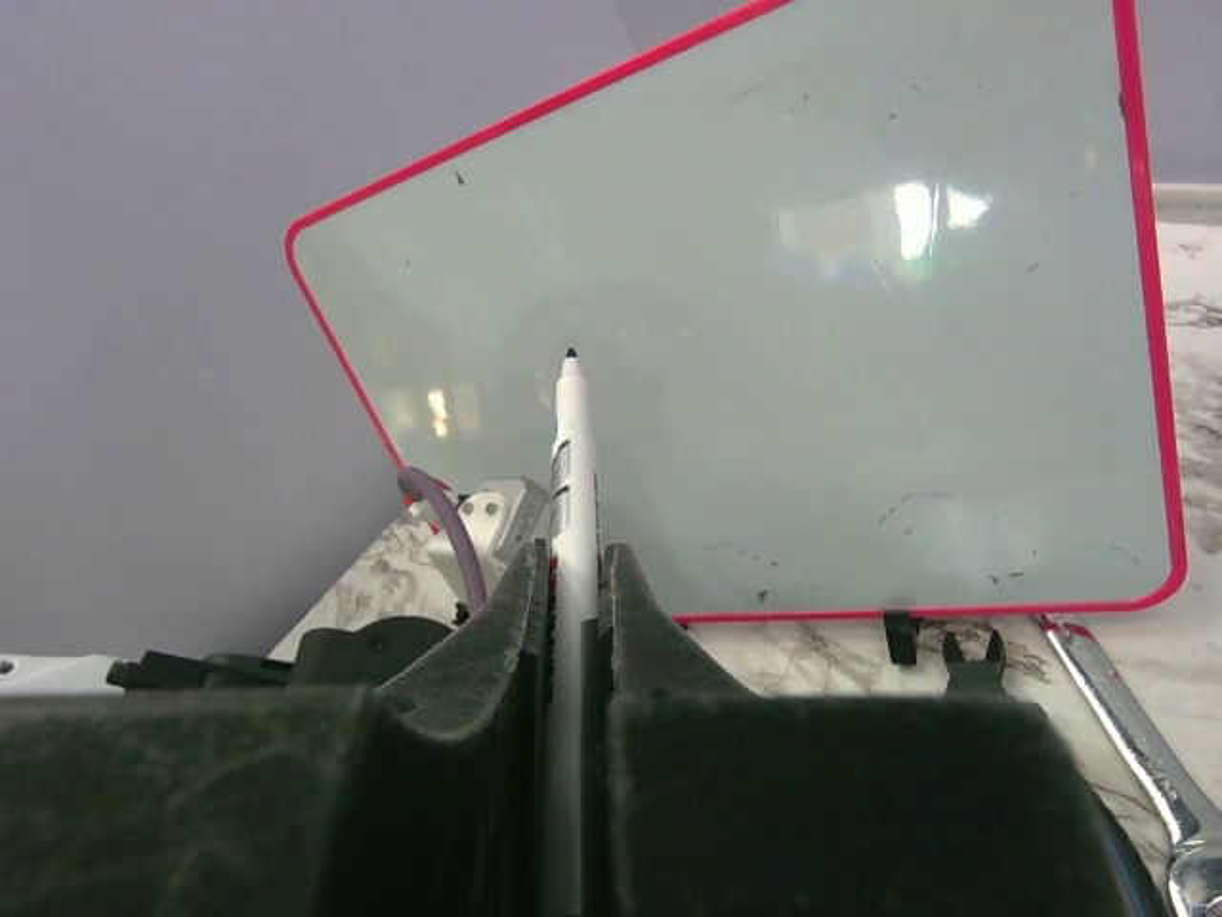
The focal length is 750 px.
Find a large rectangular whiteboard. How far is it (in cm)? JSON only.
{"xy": [833, 239], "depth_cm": 31.4}
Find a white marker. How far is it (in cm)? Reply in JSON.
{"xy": [569, 721], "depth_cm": 10.4}
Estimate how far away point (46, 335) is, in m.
0.57
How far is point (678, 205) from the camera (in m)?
0.33
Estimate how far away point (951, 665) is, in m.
0.37
